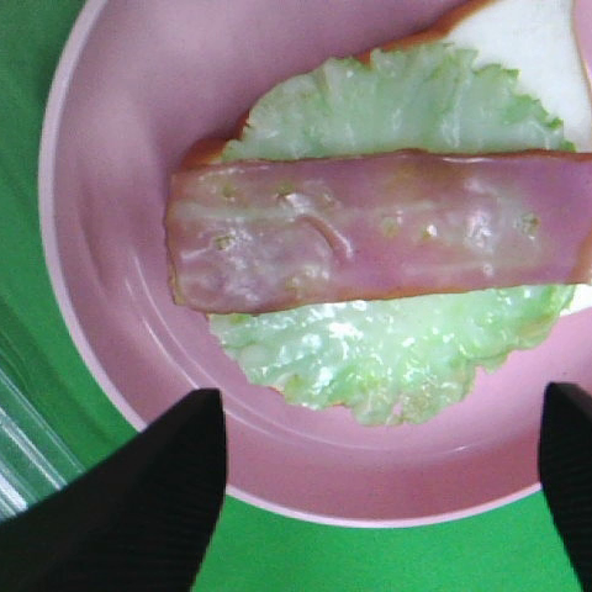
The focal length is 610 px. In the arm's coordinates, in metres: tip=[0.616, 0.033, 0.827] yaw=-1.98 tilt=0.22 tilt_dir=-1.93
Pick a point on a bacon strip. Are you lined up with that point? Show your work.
Bacon strip: pixel (269, 234)
Where the gripper would land: (332, 307)
Offset right in the image: about -0.018 m
Offset up in the image: about 0.023 m
Image right, in the arm's axes = (cos(yaw), sin(yaw)) = (cos(-1.98), sin(-1.98)) = (-0.398, -0.917)
Image up, in the arm's axes = (-sin(yaw), cos(yaw)) = (0.917, -0.398)
Move = offset right * image right + offset up * image up = -0.018 * (-0.398, -0.917) + 0.023 * (0.917, -0.398) = (0.028, 0.007) m
Target = tip + move = (0.616, 0.033) + (0.028, 0.007) = (0.644, 0.040) m
Distance to move = sqrt(0.028^2 + 0.007^2) = 0.029 m
Lined up (within 0.02 m)? 0.029 >= 0.02, so no
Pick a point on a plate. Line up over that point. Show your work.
Plate: pixel (154, 77)
Where the gripper would land: (332, 307)
Offset right in the image: about -0.044 m
Offset up in the image: about 0.062 m
Image right, in the arm's axes = (cos(yaw), sin(yaw)) = (cos(-1.98), sin(-1.98)) = (-0.398, -0.917)
Image up, in the arm's axes = (-sin(yaw), cos(yaw)) = (0.917, -0.398)
Move = offset right * image right + offset up * image up = -0.044 * (-0.398, -0.917) + 0.062 * (0.917, -0.398) = (0.074, 0.016) m
Target = tip + move = (0.616, 0.033) + (0.074, 0.016) = (0.690, 0.049) m
Distance to move = sqrt(0.074^2 + 0.016^2) = 0.076 m
Lined up to begin with (within 0.02 m)? 0.076 >= 0.02, so no
